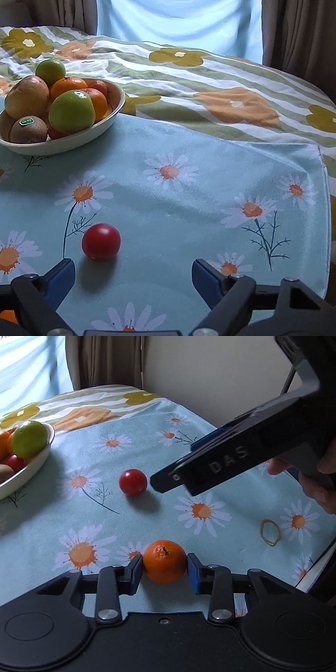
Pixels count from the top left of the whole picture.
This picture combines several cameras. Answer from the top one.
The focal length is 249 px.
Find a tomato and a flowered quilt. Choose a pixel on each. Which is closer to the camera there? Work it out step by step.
Tomato: pixel (101, 241), depth ≈ 19.4 cm
Flowered quilt: pixel (228, 86), depth ≈ 79.2 cm
Compare the depths: 19.4 < 79.2
Answer: tomato
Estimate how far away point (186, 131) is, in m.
0.320
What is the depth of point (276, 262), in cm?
19.2
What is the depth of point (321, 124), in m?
0.625
